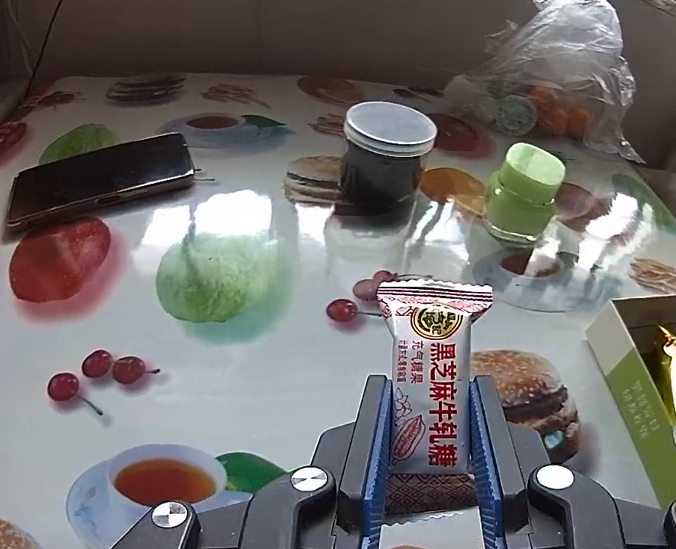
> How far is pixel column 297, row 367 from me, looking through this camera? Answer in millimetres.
The image puts pixel column 297, row 367 at a depth of 249 millimetres.
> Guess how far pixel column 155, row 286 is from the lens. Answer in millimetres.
Relative to the camera, pixel column 155, row 286 sits at a depth of 275 millimetres.
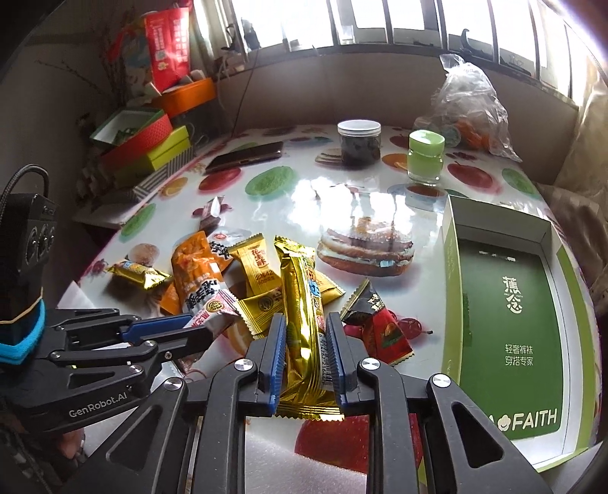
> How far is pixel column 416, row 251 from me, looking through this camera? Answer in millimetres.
The image puts pixel column 416, row 251 at a depth of 206 millimetres.
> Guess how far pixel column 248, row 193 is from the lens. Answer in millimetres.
Relative to the camera, pixel column 248, row 193 sits at a depth of 331 millimetres.
